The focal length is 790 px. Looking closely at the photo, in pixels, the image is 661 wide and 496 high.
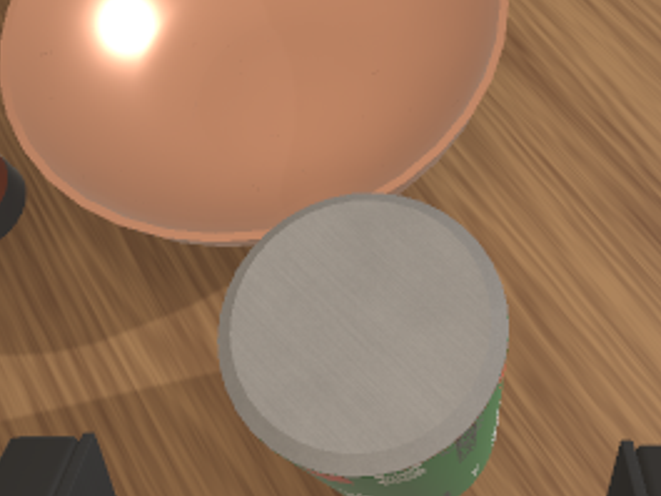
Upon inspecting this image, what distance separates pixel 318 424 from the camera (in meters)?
0.168

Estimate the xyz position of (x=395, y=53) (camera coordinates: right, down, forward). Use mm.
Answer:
(29, -85, 340)

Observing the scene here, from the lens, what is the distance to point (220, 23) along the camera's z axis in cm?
36.2

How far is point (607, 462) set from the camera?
268mm

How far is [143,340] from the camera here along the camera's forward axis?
0.315 meters

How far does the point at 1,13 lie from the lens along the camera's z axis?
0.393 metres

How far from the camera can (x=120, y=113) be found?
337 millimetres

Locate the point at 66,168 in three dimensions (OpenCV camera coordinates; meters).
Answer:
(-0.094, -0.029, 0.293)

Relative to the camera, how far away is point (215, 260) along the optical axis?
32.3 cm

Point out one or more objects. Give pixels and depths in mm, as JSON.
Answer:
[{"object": "can", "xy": [370, 350], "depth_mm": 172}, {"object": "bowl", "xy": [253, 33], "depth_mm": 359}]

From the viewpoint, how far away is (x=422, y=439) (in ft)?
0.535
